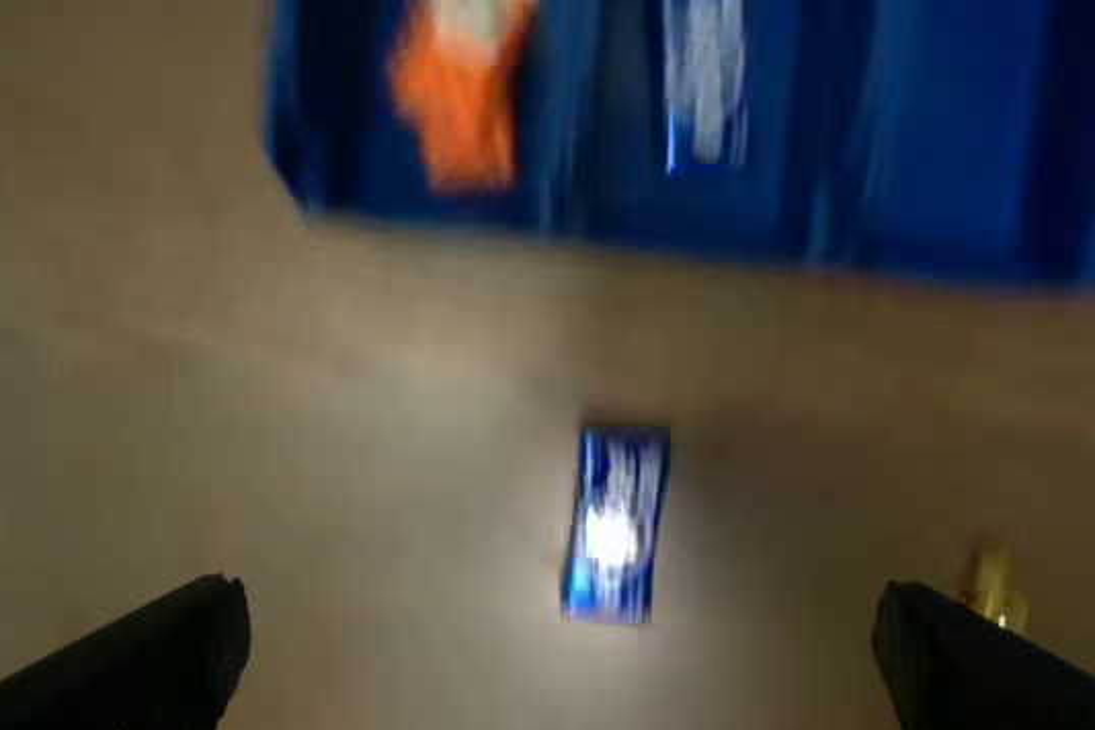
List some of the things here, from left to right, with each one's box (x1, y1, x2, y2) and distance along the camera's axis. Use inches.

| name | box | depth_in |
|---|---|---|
| orange snack packet | [390, 0, 535, 193] | 9.5 |
| blue snack packet | [562, 427, 671, 623] | 10.7 |
| blue snack packet | [658, 0, 748, 174] | 10.2 |

